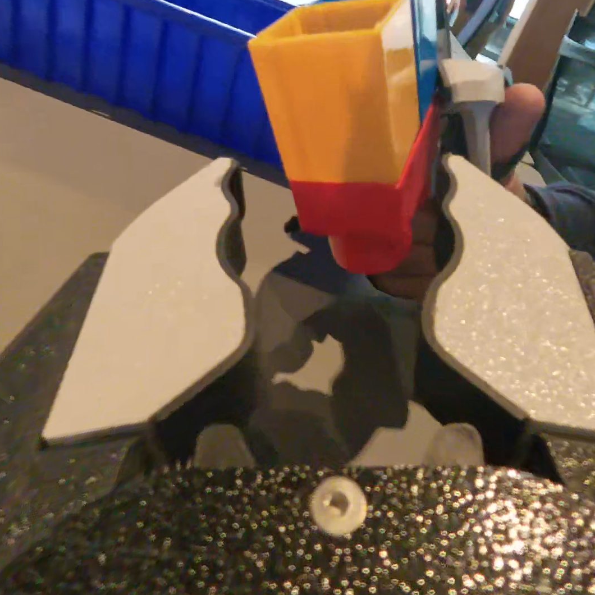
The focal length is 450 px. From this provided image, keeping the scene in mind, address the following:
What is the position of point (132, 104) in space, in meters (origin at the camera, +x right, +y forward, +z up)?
(-0.144, 0.383, 0.173)

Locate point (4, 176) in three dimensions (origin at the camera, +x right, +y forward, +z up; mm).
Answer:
(-173, 278, 77)

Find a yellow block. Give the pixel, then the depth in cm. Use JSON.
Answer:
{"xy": [335, 94], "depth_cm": 9.6}

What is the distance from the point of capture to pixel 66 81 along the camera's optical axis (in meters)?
0.387

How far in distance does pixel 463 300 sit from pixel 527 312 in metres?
0.011

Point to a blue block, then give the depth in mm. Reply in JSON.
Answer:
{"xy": [422, 18], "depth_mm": 111}

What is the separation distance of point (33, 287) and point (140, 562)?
0.207 m

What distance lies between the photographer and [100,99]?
1.273 ft

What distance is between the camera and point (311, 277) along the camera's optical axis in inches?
11.37

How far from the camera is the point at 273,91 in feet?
0.331

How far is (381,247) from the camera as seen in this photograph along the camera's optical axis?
0.127 meters

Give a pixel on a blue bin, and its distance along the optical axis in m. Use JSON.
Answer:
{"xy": [108, 23], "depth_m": 0.341}

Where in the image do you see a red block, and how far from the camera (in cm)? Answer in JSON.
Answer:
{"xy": [358, 201], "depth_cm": 11.5}

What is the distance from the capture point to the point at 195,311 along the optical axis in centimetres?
8.1

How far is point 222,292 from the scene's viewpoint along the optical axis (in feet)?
0.276

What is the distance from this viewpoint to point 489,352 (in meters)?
0.071
